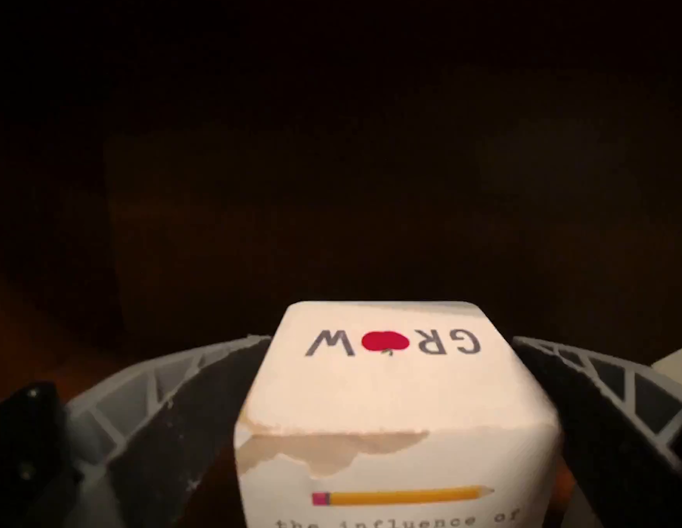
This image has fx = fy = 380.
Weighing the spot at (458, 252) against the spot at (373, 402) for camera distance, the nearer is the spot at (373, 402).
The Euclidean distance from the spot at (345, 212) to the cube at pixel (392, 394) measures 27.1cm.
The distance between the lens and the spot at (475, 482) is 8.1cm.
